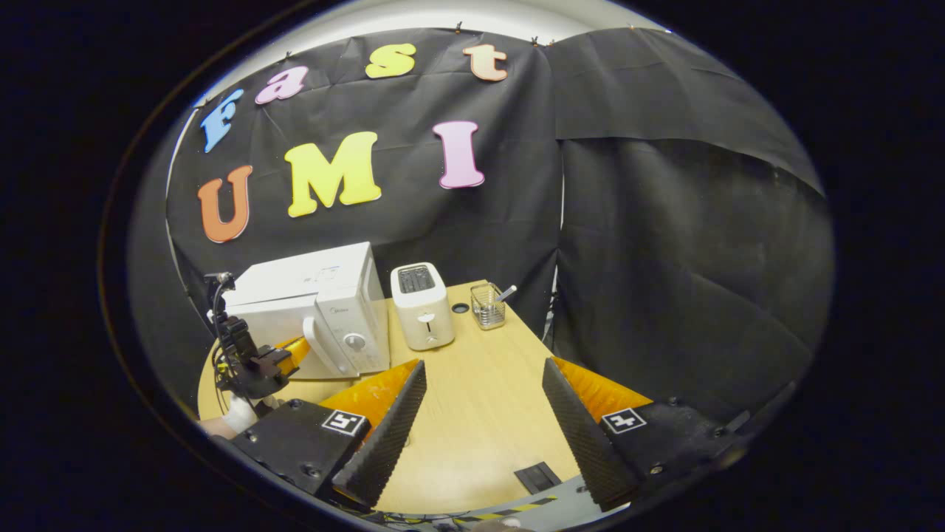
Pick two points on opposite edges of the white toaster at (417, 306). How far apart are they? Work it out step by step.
Actual size ≈ 11.6 cm
Edges: (396, 312), (447, 300)
Size in pixels = √((447 - 396)² + (312 - 300)²) = 52 px
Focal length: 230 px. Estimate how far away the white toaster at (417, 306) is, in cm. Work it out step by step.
Distance from the camera = focal length · actual size / size in pixels = 230 · 11.6 / 52 = 51.3 cm
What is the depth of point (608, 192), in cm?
66.9
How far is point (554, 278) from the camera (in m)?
1.093
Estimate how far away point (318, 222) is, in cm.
69.5
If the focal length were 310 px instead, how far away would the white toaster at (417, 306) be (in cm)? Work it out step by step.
Distance from the camera = focal length · actual size / size in pixels = 310 · 11.6 / 52 = 69.2 cm
